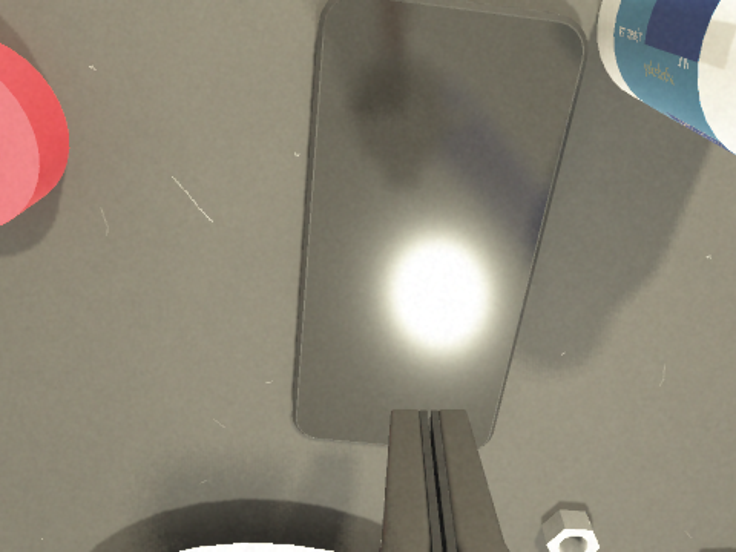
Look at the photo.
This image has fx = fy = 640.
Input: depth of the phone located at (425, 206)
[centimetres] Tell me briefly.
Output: Roughly 19.6 centimeters.
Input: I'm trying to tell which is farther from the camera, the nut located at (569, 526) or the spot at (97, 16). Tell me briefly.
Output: the nut located at (569, 526)
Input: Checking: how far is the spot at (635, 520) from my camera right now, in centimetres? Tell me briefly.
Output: 26.6 centimeters from the camera.
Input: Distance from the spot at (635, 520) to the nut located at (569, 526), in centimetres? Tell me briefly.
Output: Estimated: 3.3 centimeters.
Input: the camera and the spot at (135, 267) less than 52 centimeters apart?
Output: yes
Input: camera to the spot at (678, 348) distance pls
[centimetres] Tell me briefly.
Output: 22.7 centimeters or so.
